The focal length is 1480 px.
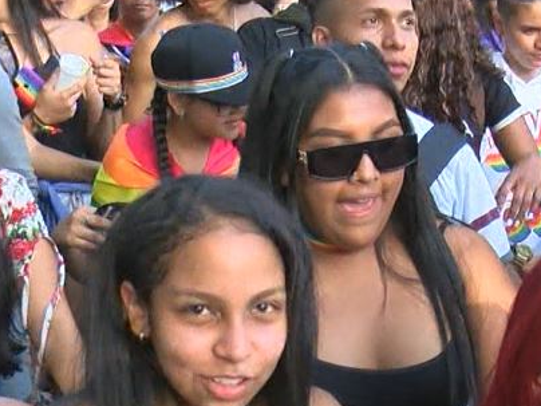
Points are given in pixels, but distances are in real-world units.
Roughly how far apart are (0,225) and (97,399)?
4.04 ft

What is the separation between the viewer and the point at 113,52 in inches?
269

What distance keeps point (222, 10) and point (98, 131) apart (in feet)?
2.36

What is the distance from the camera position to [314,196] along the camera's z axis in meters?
3.16

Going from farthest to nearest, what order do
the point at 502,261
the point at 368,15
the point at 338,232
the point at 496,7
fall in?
the point at 496,7 > the point at 368,15 > the point at 502,261 > the point at 338,232

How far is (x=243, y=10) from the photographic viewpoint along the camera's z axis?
240 inches

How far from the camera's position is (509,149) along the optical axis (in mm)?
5100

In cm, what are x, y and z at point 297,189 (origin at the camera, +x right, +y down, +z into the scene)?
(6, -3, 318)

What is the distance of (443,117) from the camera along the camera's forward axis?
4.93m

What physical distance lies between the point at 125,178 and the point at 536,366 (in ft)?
6.75

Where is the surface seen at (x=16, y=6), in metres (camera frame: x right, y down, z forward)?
(-1.01, -0.79, 5.97)

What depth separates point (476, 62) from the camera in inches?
201

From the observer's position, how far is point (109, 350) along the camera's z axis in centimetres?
260

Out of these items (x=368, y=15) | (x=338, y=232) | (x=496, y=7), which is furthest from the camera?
(x=496, y=7)

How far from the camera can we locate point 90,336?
2.67 m

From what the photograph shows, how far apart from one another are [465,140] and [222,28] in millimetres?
753

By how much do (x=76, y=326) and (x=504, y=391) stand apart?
154 cm

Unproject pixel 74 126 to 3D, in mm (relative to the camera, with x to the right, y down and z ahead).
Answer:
(-798, -312, 6099)

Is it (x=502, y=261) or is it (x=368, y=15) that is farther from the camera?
(x=368, y=15)

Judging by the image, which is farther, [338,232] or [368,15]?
[368,15]

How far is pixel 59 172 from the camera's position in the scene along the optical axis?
5.32 metres

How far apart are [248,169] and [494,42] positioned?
10.1ft

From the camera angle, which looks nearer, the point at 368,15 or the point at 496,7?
the point at 368,15
